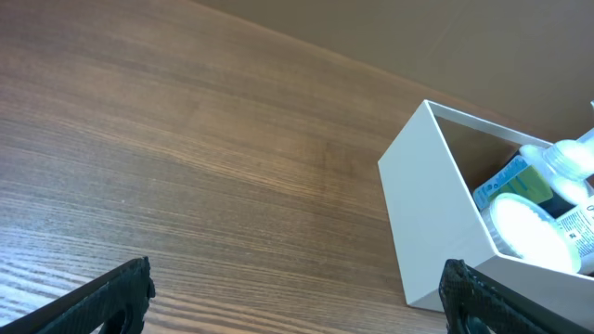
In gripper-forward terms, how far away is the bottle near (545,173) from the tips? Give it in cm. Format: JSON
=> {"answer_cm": 20.7}
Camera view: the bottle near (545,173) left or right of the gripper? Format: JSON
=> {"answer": "right"}
